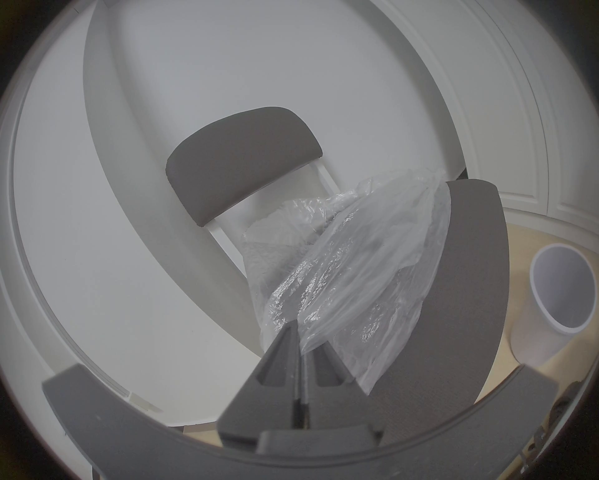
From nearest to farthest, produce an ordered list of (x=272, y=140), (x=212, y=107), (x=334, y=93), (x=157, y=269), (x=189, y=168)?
(x=157, y=269), (x=189, y=168), (x=272, y=140), (x=212, y=107), (x=334, y=93)

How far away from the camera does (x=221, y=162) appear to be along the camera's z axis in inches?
12.05

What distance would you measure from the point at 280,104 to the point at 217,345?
71.8cm

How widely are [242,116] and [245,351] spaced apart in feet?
1.825

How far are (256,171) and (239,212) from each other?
206 millimetres

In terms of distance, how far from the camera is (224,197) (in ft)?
1.032

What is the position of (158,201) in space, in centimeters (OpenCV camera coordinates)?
(-34.4, -9.5, 31.1)

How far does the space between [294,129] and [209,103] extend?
32.5 cm

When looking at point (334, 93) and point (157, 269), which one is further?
point (334, 93)

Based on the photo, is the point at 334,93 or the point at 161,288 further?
the point at 334,93

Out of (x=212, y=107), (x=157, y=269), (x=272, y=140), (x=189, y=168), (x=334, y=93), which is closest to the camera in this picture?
(x=157, y=269)

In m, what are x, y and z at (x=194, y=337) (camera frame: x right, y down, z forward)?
(-0.215, 0.200, 0.266)

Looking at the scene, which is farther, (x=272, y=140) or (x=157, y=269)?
(x=272, y=140)

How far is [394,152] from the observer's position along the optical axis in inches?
23.99

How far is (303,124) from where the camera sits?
40.2 centimetres

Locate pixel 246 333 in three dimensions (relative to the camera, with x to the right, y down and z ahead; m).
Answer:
(-0.125, 0.219, 0.340)

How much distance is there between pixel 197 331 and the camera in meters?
0.266

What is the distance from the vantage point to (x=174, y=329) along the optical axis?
251mm

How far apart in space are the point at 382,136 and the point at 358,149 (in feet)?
0.525

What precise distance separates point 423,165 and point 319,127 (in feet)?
1.996

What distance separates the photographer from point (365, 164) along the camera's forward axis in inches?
23.17

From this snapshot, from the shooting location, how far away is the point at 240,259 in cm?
34.3

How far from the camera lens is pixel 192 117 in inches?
15.38
